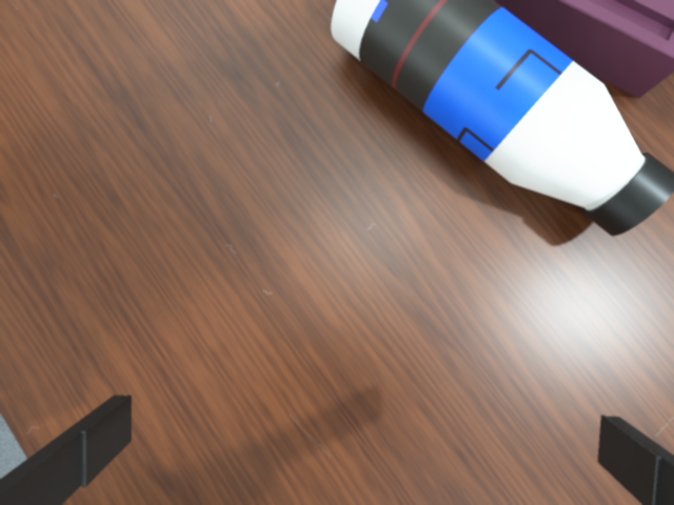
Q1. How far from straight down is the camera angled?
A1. 9°.

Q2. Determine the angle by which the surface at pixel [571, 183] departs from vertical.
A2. 25°.

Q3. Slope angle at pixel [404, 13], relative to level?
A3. 29°.

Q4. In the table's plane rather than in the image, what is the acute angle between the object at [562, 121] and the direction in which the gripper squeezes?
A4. 40°.

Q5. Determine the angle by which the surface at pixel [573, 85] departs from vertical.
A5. 80°.

